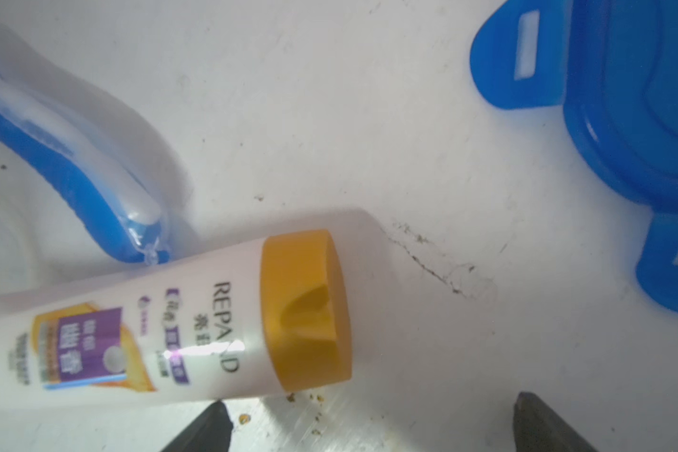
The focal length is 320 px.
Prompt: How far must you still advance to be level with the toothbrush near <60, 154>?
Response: 4.3 cm

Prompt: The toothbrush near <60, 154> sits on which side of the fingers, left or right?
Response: left

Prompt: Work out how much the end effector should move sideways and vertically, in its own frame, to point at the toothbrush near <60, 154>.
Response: 9.9 cm left, then 6.3 cm up

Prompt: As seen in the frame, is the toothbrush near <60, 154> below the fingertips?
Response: no

